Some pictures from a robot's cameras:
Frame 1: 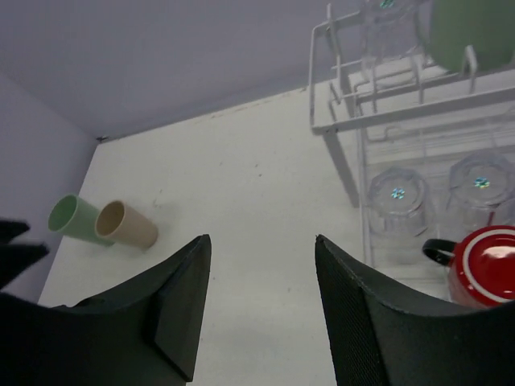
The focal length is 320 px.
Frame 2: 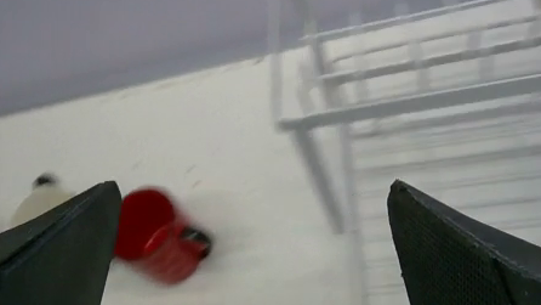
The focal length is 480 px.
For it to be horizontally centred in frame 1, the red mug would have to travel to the left.
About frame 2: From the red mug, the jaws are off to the right as seen in the photo.
